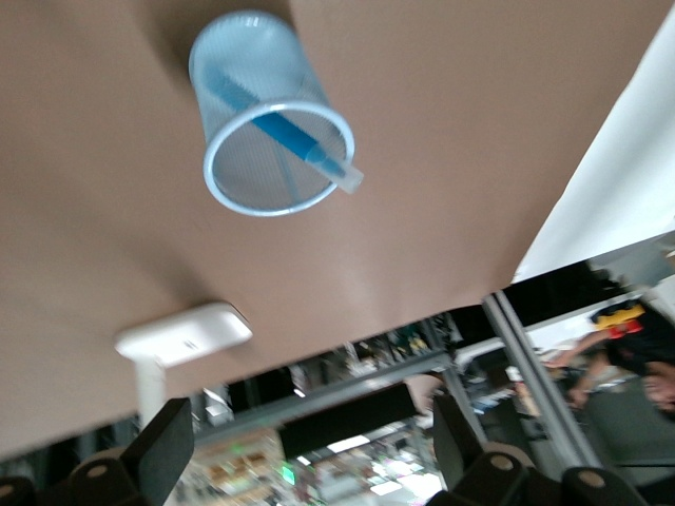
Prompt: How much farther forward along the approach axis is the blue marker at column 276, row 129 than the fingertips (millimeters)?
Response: Around 101 mm forward.

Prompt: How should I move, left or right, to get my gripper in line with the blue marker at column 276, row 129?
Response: For the blue marker at column 276, row 129, it's left.

